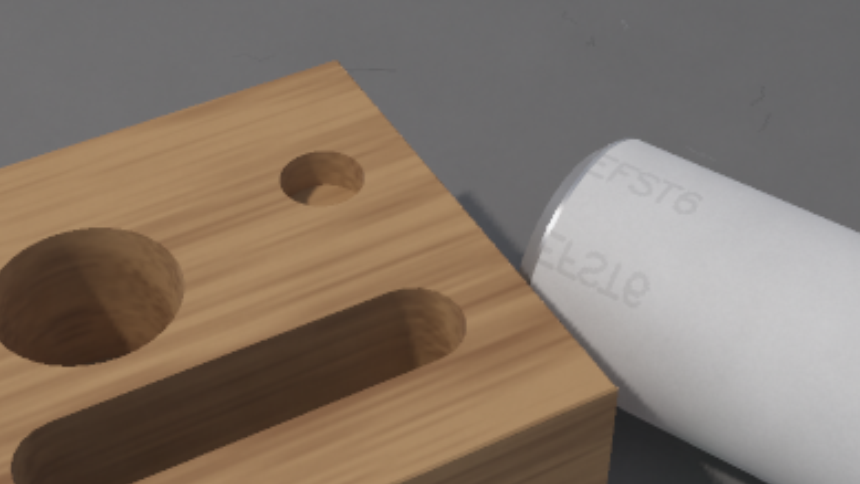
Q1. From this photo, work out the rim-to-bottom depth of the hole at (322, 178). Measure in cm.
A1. 1

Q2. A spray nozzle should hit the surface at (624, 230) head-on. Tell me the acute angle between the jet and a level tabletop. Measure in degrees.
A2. 62

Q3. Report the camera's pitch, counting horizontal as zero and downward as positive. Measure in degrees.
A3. 43

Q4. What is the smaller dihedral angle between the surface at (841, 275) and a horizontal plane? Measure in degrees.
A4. 5

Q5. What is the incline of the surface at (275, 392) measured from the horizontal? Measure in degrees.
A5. 90

